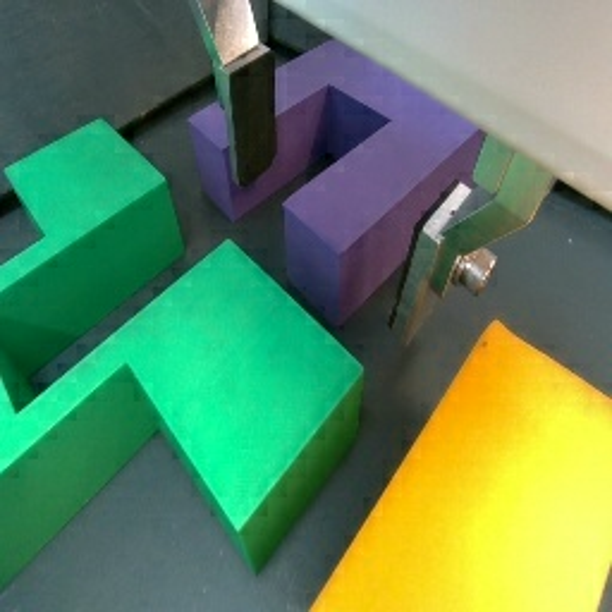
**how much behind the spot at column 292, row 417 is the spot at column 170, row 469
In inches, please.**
1 in.

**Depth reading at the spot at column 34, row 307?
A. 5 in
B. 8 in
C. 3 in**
A. 5 in

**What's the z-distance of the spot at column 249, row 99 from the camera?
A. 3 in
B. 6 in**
B. 6 in

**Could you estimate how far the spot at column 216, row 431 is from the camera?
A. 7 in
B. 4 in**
B. 4 in

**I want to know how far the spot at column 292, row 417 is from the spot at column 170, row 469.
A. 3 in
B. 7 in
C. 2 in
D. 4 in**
C. 2 in

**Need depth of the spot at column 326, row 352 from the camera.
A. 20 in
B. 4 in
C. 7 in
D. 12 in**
B. 4 in

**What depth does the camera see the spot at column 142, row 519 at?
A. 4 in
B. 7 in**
A. 4 in

